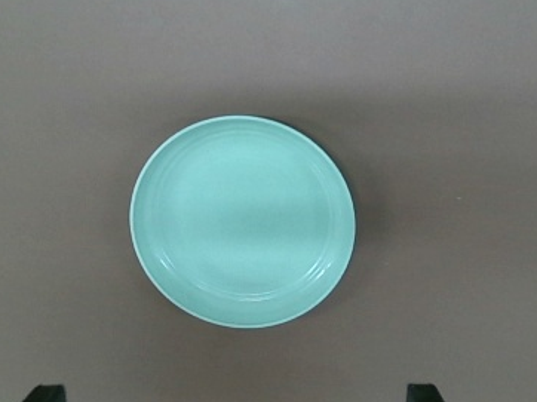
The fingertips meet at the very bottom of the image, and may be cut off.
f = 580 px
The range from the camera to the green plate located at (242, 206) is 52 centimeters.
